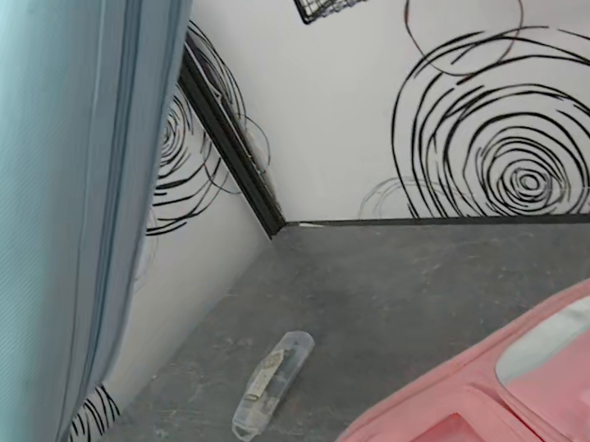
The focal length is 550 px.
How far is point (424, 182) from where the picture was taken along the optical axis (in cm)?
77.4

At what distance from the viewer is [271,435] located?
566mm

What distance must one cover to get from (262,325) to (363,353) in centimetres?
17.6

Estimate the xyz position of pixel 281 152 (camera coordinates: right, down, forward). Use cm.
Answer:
(-3.0, -10.3, 92.4)

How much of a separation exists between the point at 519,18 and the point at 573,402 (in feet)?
1.204

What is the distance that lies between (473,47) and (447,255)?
0.213 m

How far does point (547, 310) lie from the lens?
0.463 m

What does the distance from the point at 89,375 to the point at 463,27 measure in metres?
0.556

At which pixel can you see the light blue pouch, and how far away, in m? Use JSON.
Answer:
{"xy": [27, 161], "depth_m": 0.162}

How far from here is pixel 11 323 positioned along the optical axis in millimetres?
166

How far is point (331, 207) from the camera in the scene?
922 mm

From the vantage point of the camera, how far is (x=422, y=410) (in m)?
0.412

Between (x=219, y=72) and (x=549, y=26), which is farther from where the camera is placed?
(x=219, y=72)

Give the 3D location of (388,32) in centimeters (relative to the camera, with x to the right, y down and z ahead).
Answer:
(10.1, -20.3, 68.4)

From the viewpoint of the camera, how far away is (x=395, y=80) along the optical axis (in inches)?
28.27

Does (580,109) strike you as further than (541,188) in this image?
No

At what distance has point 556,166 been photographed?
2.146ft

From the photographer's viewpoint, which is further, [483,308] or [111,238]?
[483,308]
